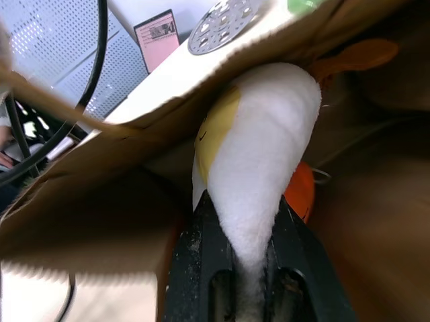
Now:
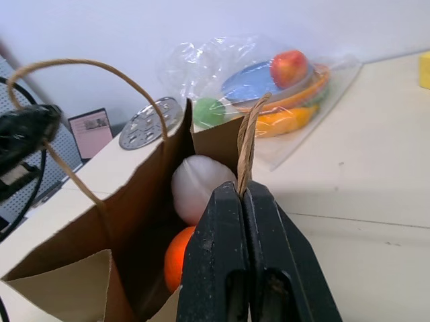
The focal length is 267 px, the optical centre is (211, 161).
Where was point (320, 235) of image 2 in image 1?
out of view
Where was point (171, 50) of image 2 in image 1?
out of view
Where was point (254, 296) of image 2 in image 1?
on the gripper
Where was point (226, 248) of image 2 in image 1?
on the gripper
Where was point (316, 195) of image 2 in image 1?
out of view
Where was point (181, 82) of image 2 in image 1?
out of view
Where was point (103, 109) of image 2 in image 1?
[170, 11]
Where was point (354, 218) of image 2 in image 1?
out of view
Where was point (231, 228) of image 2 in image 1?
on the gripper
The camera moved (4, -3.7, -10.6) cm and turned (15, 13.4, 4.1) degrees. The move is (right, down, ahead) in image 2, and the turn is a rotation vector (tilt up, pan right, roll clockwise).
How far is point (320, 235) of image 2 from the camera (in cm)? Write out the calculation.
Match in image 1: out of view, so can't triangulate
Depth ≈ 27.2 cm
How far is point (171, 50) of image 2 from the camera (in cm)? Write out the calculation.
Match in image 1: out of view, so can't triangulate
Depth ≈ 66.1 cm
